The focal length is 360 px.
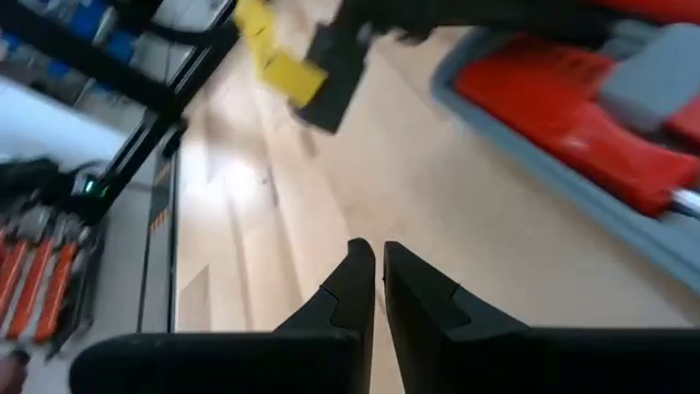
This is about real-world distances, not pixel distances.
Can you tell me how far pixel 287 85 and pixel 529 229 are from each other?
0.347 feet

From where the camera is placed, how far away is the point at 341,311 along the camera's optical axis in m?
0.065

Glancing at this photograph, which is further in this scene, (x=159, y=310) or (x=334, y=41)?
(x=159, y=310)

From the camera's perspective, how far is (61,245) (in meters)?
2.979

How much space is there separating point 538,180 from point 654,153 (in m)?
0.042

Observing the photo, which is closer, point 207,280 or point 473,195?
point 473,195

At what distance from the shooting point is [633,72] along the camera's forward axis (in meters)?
0.112

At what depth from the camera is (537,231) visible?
0.134 meters

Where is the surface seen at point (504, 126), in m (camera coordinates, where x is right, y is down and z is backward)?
(0.062, -0.028, -0.141)

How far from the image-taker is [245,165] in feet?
1.047

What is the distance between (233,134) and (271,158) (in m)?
0.095

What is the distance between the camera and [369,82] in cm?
24.2

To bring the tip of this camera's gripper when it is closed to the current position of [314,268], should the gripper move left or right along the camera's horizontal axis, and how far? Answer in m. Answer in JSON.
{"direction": "left", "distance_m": 0.030}

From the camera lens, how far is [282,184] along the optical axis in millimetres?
266

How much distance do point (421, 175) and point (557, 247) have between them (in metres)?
0.073

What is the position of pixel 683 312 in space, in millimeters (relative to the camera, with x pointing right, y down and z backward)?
(95, 32, -100)

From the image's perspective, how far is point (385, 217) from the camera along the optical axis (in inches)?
7.37

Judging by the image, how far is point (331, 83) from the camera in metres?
0.126

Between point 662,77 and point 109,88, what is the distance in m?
0.538

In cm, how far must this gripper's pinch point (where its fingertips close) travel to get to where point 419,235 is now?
6.4

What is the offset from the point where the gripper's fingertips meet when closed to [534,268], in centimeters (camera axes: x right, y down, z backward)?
(5.8, 0.7, -2.1)

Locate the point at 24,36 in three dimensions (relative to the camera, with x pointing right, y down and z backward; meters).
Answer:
(-0.356, -0.178, -0.389)

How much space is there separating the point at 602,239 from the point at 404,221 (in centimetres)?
8.3

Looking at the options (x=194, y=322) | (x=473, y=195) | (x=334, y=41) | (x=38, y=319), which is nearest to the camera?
(x=334, y=41)

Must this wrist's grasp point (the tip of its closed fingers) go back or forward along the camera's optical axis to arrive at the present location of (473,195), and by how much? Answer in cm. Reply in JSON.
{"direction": "forward", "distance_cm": 4.9}

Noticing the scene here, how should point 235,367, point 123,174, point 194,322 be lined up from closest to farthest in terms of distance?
point 235,367, point 194,322, point 123,174

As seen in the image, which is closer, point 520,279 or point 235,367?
point 235,367
